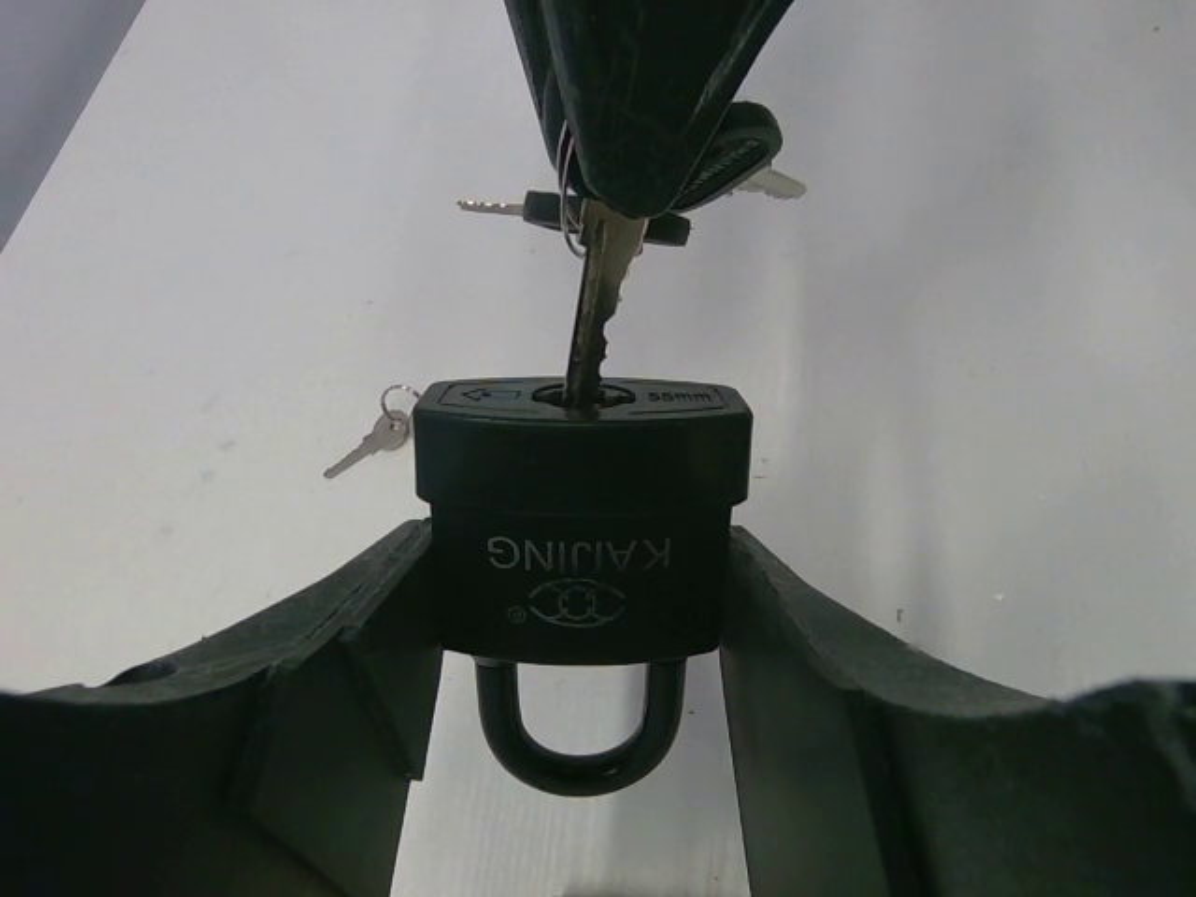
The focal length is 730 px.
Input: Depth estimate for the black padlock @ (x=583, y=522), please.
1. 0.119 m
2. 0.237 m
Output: 1.
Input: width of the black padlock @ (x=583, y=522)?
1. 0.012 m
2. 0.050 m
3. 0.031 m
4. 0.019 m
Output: 2.
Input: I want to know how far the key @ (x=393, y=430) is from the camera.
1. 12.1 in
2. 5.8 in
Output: 1.
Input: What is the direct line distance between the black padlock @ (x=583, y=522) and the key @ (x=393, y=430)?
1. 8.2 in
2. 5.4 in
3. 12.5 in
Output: 1.
